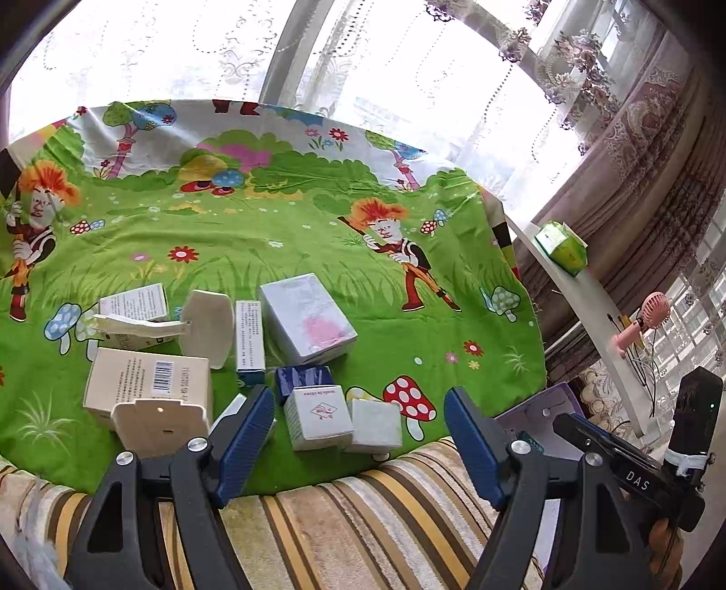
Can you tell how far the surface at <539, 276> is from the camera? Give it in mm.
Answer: 1016 millimetres
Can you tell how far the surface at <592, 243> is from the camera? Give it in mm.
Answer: 869 millimetres
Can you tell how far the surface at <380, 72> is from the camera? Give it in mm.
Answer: 455 millimetres
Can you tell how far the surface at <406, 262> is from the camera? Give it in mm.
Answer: 453 millimetres
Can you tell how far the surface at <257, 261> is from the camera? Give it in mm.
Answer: 329 millimetres
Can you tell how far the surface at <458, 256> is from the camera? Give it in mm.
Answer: 449 millimetres
